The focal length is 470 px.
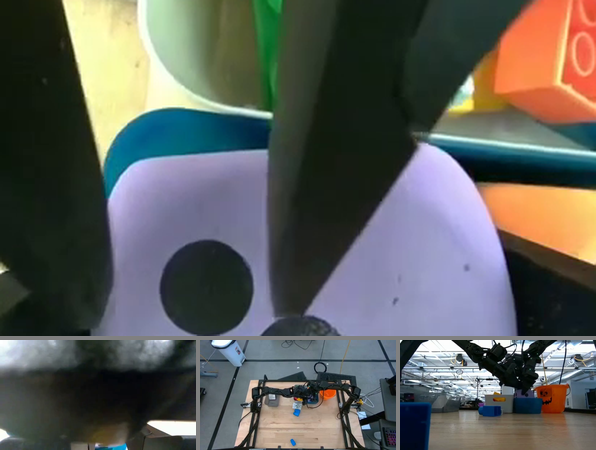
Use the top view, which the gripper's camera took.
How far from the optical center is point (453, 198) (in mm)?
84

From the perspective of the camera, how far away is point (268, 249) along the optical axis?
0.071 metres

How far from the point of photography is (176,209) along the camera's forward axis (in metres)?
0.079

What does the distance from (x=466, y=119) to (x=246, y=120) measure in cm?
9.6

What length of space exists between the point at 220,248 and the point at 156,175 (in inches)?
0.68

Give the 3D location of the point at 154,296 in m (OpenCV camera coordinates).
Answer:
(-0.025, 0.022, 0.078)

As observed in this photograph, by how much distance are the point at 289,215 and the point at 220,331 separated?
0.031 meters

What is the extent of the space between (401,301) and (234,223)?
0.030m

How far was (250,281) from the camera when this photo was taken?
79 mm

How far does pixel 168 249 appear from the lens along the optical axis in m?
0.078

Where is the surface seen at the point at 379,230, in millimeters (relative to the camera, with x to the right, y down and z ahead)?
(13, 10, 80)

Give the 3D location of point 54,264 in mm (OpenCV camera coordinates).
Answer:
(-32, 13, 59)

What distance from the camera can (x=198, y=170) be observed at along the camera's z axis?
0.082 m

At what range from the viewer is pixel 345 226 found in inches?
2.45

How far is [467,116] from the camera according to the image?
0.560ft

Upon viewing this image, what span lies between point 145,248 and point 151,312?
11 millimetres

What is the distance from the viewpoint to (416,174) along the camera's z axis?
83 mm

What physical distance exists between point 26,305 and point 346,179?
0.052m
